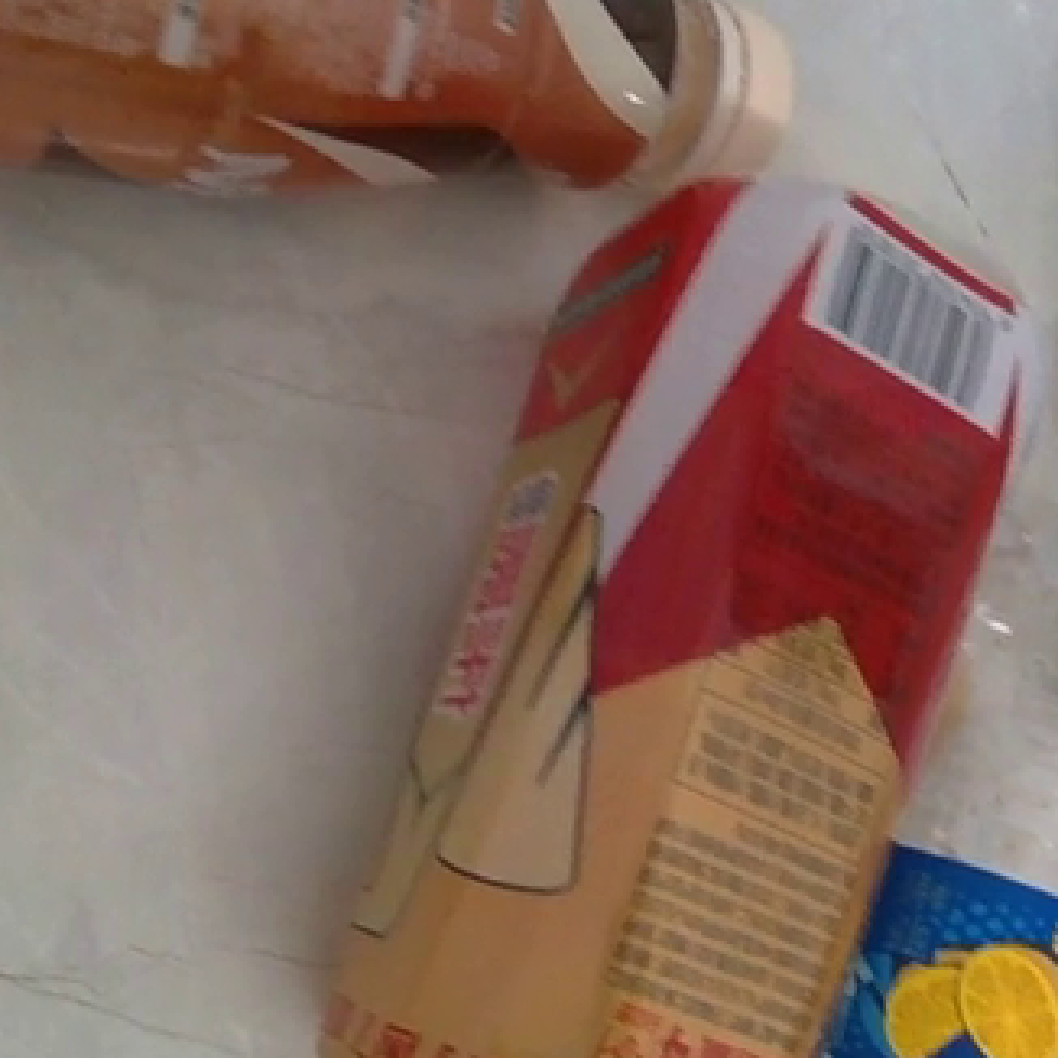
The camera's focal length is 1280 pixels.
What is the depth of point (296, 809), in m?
0.200
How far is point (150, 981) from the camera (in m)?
0.189
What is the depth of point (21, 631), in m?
0.187
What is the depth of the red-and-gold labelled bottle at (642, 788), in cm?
17.2
